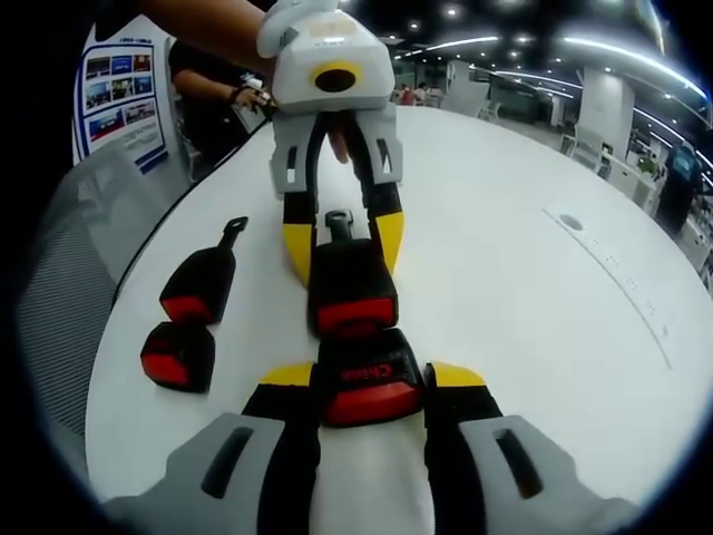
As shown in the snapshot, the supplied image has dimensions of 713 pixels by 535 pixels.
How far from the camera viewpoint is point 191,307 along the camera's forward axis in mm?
133

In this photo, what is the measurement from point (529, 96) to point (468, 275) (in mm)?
6277

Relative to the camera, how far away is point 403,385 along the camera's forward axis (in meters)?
0.094

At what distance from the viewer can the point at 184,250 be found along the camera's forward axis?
0.745 ft

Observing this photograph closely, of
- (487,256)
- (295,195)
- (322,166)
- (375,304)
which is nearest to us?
(375,304)

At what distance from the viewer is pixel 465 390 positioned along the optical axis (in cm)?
7.4

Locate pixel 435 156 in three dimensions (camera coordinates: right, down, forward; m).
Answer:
(0.140, -0.208, 0.415)

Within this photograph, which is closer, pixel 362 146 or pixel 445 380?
pixel 445 380

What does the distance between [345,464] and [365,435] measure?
20 mm

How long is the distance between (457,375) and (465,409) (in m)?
0.024

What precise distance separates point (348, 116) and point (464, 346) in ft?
0.579

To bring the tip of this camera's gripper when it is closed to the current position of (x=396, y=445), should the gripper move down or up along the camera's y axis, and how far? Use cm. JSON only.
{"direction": "down", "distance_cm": 3.2}

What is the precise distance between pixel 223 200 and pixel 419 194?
0.989ft

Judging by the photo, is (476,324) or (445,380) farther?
(476,324)

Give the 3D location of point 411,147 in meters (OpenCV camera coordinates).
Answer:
(0.104, -0.250, 0.463)

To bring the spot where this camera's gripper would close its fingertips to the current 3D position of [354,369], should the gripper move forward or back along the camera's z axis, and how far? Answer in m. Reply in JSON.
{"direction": "back", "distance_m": 0.025}

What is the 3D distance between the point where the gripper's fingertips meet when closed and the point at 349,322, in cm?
3.1

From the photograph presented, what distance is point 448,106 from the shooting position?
1283mm

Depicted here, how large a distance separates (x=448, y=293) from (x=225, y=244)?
22.3 centimetres

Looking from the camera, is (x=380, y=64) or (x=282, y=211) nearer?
(x=380, y=64)

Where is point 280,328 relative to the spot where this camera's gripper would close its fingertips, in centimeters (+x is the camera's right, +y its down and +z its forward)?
(-6.2, -1.6, 2.5)

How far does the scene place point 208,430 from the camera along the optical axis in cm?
4.5

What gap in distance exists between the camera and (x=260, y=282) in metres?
0.184

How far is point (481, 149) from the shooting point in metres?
0.479

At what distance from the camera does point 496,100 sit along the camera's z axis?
3.863m

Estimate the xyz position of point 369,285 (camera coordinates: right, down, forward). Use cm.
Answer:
(0.3, 1.4, 13.7)

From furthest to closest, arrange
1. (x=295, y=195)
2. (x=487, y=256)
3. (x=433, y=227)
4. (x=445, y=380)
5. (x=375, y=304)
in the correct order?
1. (x=433, y=227)
2. (x=487, y=256)
3. (x=295, y=195)
4. (x=375, y=304)
5. (x=445, y=380)
